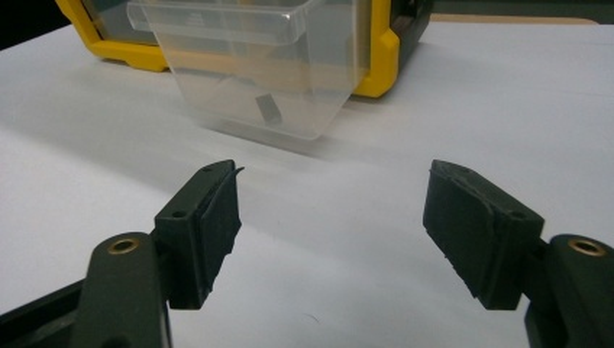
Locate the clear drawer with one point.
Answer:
(254,71)

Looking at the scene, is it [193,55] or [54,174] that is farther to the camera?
[54,174]

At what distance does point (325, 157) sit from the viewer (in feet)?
0.73

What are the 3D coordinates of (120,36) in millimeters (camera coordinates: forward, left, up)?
(372, 221, 163)

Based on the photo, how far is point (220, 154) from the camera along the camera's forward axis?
0.24m

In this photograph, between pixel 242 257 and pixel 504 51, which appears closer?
pixel 242 257

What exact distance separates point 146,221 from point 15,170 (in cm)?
14.7

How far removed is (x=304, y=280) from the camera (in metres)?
0.16

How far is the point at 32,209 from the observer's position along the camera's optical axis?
213 millimetres

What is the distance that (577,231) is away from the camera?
0.16m

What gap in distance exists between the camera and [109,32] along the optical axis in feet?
1.24

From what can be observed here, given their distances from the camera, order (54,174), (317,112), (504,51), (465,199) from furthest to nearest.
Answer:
(504,51)
(54,174)
(317,112)
(465,199)

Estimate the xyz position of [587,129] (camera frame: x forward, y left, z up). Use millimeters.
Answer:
(216, -194, 30)

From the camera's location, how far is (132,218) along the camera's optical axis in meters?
0.20

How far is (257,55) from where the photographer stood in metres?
0.18

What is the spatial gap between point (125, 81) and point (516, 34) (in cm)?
43.4
